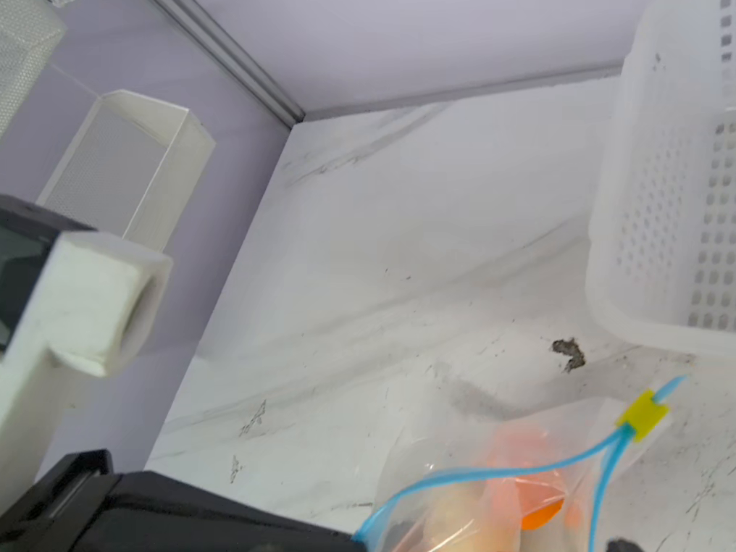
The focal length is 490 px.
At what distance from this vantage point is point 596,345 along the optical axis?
371 mm

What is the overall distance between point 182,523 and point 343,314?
0.424m

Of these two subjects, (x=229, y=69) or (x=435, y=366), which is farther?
(x=229, y=69)

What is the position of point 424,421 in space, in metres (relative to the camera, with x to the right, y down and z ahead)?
(0.054, 0.126, 0.445)

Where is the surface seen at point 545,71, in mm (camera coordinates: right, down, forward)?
(205, -219, 539)

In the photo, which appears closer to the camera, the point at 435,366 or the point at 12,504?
the point at 12,504

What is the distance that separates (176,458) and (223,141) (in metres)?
0.425

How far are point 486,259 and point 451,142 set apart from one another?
16.7 centimetres

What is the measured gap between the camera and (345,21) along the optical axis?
618 millimetres

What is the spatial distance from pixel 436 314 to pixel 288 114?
48.8 cm

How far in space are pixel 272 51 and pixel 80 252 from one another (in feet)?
2.247

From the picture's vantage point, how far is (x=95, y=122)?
2.087 feet

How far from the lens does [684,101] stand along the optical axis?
35.7 cm

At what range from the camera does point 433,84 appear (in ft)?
2.113

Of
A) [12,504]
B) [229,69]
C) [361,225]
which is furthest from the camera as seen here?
[229,69]

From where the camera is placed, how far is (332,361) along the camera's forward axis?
550 mm

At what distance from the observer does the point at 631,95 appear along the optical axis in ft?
1.050

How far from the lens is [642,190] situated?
31.7cm

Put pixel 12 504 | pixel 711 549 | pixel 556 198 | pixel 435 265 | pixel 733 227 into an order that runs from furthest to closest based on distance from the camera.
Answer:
pixel 435 265 > pixel 556 198 > pixel 733 227 > pixel 711 549 > pixel 12 504

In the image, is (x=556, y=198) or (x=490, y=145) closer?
(x=556, y=198)

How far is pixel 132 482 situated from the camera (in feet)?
0.536

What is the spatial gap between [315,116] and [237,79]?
0.122 meters

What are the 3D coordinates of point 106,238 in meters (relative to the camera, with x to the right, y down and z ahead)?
(-0.067, -0.009, 0.141)
